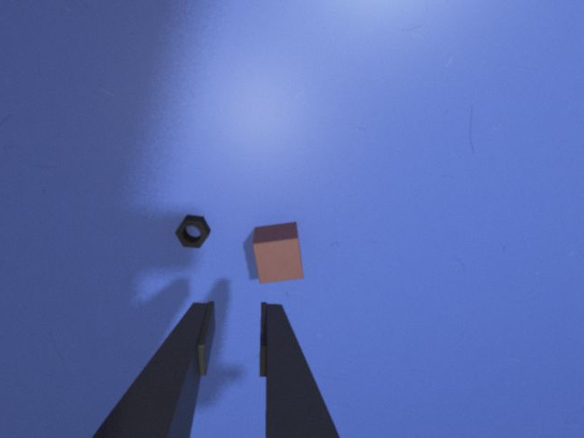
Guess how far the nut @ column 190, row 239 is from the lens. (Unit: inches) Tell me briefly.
Somewhere near 10 in.
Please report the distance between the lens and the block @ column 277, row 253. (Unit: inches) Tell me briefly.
Depth: 9 in.
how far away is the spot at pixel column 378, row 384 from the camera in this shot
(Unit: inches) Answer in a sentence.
It's roughly 12 in from the lens.
